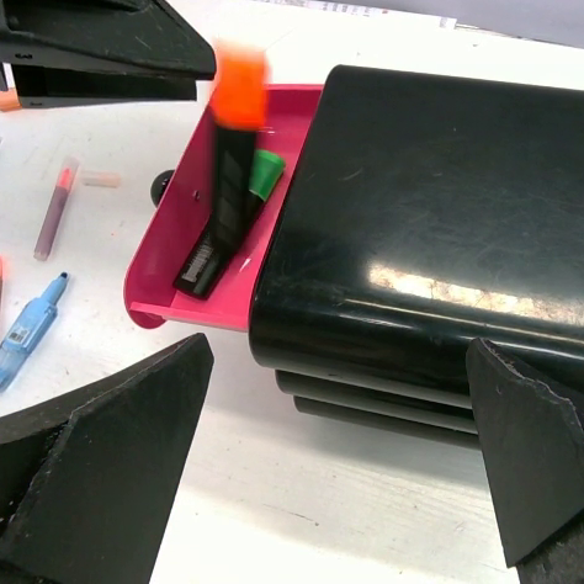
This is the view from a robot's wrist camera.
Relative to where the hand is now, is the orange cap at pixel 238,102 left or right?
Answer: left
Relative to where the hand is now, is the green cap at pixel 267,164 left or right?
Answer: left
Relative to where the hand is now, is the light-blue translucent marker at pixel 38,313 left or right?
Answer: left
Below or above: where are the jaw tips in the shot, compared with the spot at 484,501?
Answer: In the shot, the jaw tips are above the spot at 484,501.
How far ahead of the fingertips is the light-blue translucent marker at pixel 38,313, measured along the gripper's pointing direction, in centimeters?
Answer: 17.2 cm more.
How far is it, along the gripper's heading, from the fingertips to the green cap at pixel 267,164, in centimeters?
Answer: 17.9 cm or so.
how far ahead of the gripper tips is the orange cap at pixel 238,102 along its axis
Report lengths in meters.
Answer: 0.144 m forward.
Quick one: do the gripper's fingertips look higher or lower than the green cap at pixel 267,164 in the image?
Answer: The gripper's fingertips are lower in the image.
